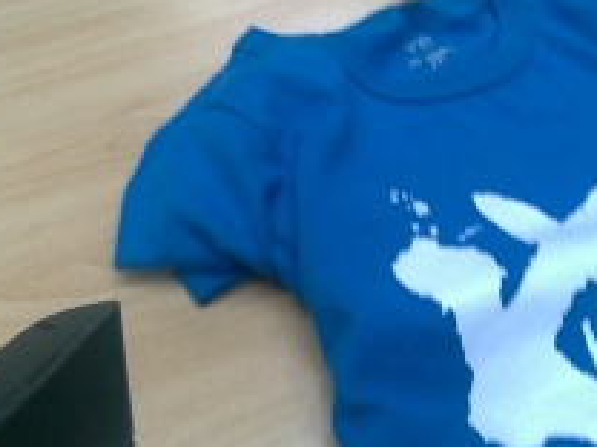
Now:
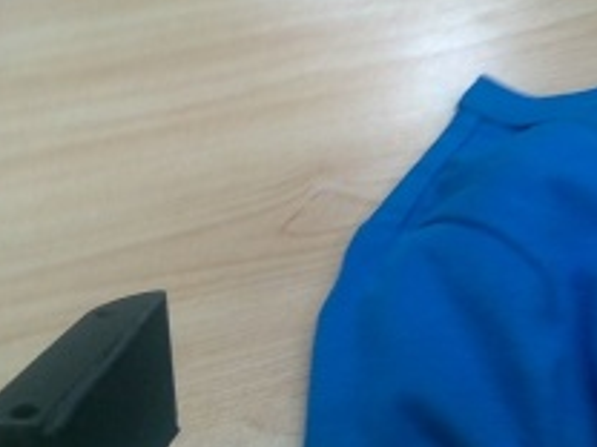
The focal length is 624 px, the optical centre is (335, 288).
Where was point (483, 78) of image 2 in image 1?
[252, 27]
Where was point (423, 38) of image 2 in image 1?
[215, 8]
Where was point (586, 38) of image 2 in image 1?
out of view
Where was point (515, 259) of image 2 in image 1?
[253, 129]
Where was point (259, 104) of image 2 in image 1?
[88, 66]
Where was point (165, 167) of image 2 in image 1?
[18, 116]
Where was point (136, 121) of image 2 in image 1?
out of view
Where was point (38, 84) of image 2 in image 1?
out of view
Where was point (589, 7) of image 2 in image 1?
out of view
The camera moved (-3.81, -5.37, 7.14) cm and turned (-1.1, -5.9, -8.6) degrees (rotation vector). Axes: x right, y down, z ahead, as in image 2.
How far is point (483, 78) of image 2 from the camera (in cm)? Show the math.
In image 1: (252, 27)
Lens distortion: small
With the camera's turn undone = (252, 27) rotated by (1.1, 5.9, 8.6) degrees = (357, 9)
Shift in x = 357 - 483 = -126 px
Pixels from centre = 357 - 335 = 22 px
Depth = (focal length * move right - pixels from centre * move ahead) / shift = (624 * (-3.81) - 22 * 7.14) / (-126) = (-2377.44 - 157.08) / (-126) = -2534.52 / (-126) = 20.1 cm
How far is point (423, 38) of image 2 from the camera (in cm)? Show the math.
In image 1: (215, 8)
Lens distortion: small
With the camera's turn undone = (215, 8) rotated by (1.1, 5.9, 8.6) degrees = (323, -13)
Shift in x = 323 - 423 = -100 px
Pixels from centre = 323 - 335 = -12 px
Depth = (focal length * move right - pixels from centre * move ahead) / shift = (624 * (-3.81) - (-12) * 7.14) / (-100) = (-2377.44 - (-85.68)) / (-100) = -2291.76 / (-100) = 22.9 cm
